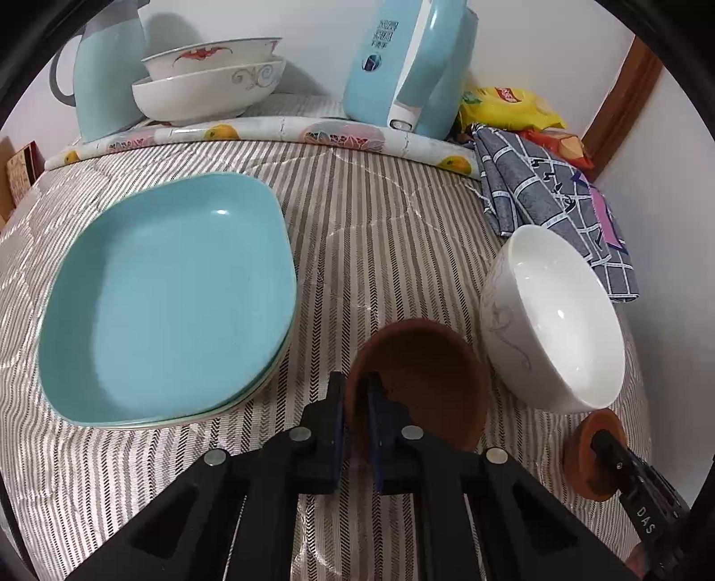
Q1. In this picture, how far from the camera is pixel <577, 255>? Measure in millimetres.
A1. 151

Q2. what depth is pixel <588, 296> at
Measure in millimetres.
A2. 150

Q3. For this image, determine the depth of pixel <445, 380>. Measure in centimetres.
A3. 12.0

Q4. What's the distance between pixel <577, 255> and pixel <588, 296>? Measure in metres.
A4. 0.031

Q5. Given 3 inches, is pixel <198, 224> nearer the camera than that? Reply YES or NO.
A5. NO

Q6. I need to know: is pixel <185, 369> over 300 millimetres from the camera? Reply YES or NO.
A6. NO

